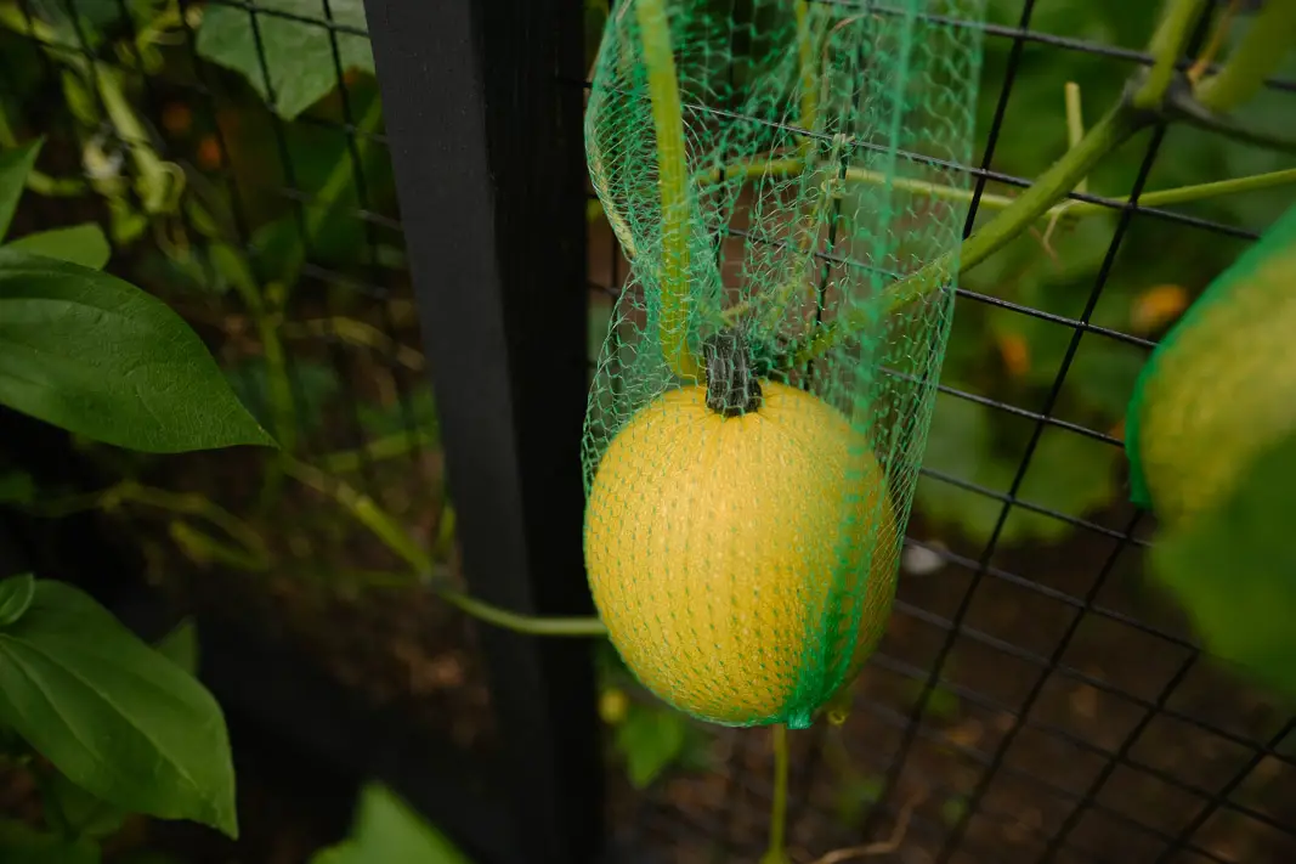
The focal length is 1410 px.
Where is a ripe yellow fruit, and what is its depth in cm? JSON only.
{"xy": [740, 552], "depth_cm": 61.1}
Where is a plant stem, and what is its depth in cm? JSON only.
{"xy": [994, 227], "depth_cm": 59.6}
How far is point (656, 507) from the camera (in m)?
0.624
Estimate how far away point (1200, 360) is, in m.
0.537
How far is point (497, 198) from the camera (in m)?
0.734
